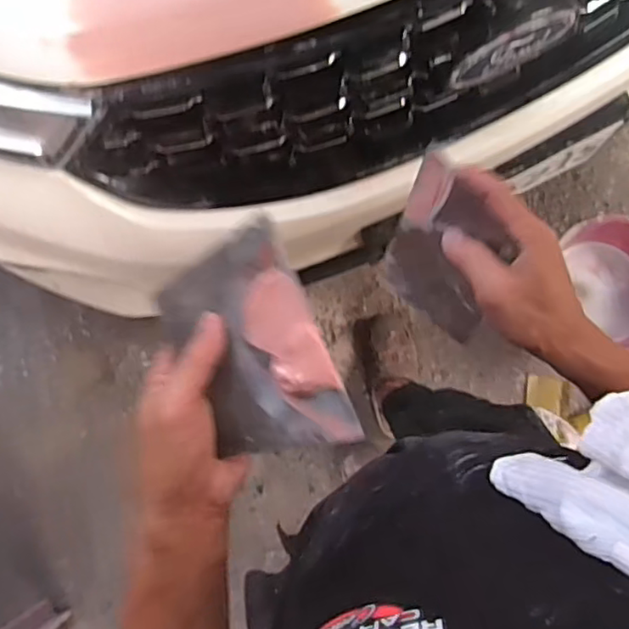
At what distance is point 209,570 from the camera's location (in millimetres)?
391

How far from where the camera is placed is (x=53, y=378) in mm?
1457

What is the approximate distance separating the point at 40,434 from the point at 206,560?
4.033 feet

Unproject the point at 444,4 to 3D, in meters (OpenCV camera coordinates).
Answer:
(0.131, -0.314, 0.569)

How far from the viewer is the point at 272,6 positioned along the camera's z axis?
517 millimetres

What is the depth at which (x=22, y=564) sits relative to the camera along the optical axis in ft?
4.772

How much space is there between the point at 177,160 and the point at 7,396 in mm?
1054

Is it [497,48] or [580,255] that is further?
[580,255]

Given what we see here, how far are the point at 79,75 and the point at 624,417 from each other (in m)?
0.517

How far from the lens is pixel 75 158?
63.3 cm

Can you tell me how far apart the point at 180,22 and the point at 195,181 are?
0.757ft

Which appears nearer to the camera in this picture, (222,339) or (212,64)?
(222,339)

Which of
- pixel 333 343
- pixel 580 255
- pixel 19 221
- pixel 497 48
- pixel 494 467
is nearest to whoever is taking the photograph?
pixel 494 467

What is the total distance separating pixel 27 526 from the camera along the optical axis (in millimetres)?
1460

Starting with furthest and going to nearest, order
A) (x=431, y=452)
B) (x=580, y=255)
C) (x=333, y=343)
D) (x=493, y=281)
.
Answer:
(x=333, y=343) → (x=580, y=255) → (x=431, y=452) → (x=493, y=281)

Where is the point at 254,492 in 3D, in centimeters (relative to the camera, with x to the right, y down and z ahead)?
(-13.5, 39.0, 140.7)

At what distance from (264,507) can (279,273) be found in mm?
1142

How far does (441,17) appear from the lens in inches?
23.33

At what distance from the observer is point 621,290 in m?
1.319

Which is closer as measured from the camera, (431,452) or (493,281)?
(493,281)

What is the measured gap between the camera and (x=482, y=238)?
419 mm

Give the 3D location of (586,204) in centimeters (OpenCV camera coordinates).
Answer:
(67.8, -28.0, 146.2)

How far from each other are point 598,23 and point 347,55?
0.368 meters
